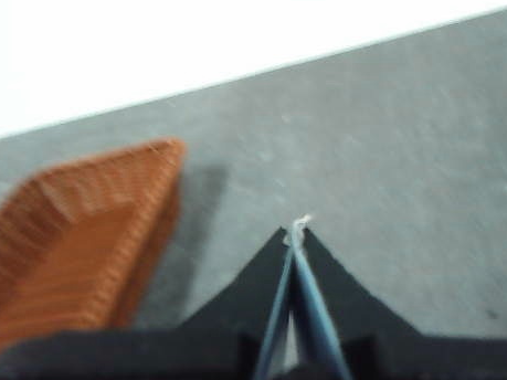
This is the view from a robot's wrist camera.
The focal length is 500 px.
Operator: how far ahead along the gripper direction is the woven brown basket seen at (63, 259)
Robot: 30 centimeters
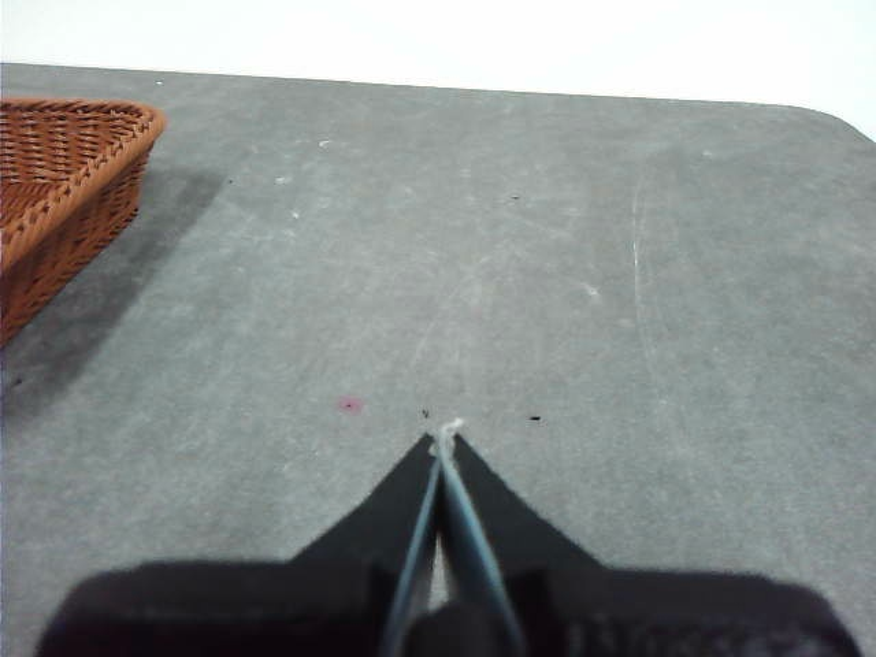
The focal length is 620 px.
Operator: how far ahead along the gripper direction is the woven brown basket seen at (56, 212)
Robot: 20 centimeters
